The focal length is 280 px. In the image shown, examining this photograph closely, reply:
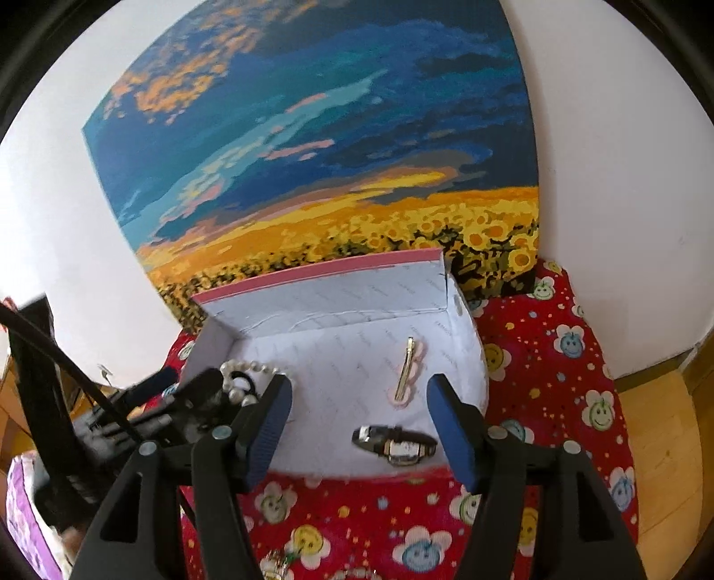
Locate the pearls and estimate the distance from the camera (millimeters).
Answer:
(242,379), 231 millimeters

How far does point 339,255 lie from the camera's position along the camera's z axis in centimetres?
25.9

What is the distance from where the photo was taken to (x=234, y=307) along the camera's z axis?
28.7 cm

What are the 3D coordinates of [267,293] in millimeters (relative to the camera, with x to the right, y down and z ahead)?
(-91, -16, 267)

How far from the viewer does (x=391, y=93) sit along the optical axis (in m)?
0.157

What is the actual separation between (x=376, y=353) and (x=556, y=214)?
254 mm

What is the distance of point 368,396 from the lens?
228 millimetres

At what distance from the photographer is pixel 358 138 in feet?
0.609

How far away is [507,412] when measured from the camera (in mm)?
181

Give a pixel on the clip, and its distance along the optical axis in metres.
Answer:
[406,370], 0.228 metres

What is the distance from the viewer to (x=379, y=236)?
241mm

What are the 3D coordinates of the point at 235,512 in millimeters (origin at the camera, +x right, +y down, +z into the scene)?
(-28, 47, 45)

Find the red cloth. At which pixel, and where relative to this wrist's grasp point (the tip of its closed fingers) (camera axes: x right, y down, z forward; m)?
(558, 370), offset (0.170, 0.016, 0.055)

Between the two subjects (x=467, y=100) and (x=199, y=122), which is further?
(x=199, y=122)

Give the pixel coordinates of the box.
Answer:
[338, 286]

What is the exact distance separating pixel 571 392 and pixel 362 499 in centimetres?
18.8

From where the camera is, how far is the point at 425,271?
22.4 centimetres

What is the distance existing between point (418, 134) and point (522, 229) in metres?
0.126

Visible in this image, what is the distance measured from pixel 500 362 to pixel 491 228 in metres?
0.119

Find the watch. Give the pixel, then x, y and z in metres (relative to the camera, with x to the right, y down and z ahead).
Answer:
(395,442), at (0.021, 0.075, 0.141)

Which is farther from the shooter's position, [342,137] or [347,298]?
[347,298]

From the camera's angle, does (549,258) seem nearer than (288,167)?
No
